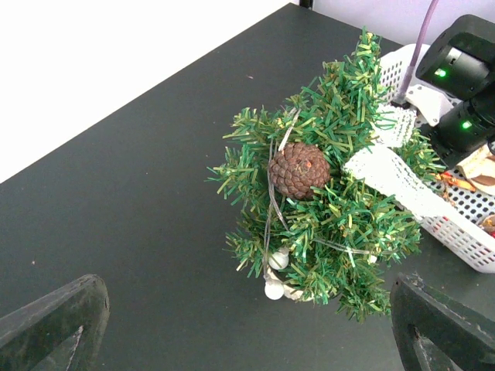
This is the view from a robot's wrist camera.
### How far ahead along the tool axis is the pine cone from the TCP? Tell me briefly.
About 0.107 meters, forward only.

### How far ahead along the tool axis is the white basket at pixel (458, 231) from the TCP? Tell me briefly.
About 0.233 meters, forward only.

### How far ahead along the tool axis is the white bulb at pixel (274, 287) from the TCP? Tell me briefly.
About 0.107 meters, forward only.

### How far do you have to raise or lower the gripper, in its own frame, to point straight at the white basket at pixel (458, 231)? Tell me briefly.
Shift 0.131 meters down.

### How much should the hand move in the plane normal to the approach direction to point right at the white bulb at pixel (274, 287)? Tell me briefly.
It's 0.018 meters to the right and 0.101 meters down.

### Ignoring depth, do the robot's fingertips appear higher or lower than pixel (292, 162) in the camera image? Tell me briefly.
In the camera image, the robot's fingertips appear lower than pixel (292, 162).

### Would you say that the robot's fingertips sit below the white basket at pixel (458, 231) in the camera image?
Yes.

